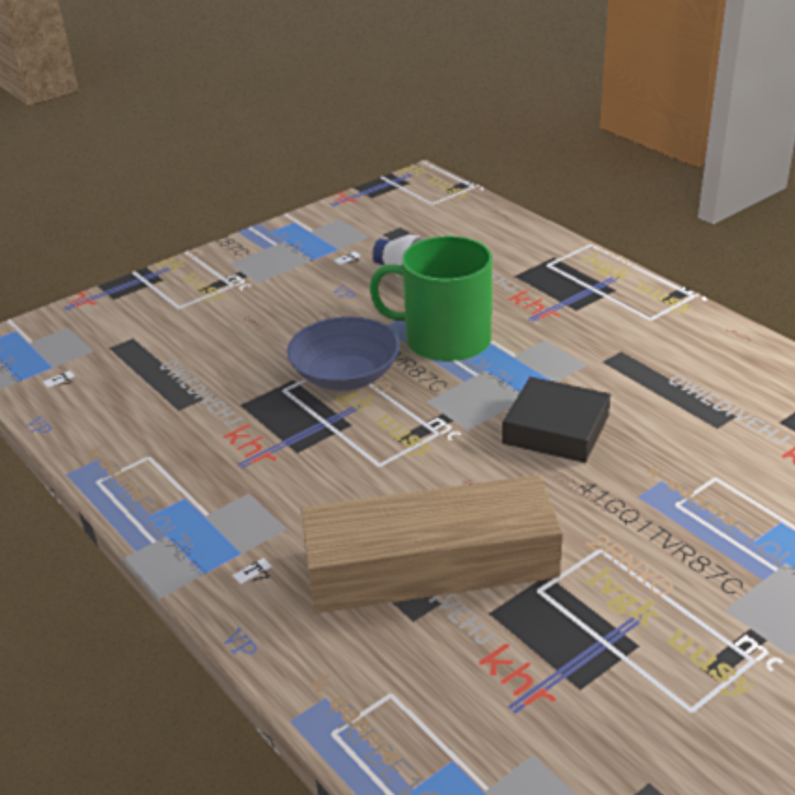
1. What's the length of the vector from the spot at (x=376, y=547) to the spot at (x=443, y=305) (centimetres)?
32.7 centimetres.
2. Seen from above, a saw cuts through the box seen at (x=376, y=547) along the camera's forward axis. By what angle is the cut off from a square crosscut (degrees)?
8 degrees.
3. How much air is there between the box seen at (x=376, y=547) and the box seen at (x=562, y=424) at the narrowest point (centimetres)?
8.4 centimetres.
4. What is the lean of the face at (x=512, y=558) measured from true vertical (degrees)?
0 degrees.
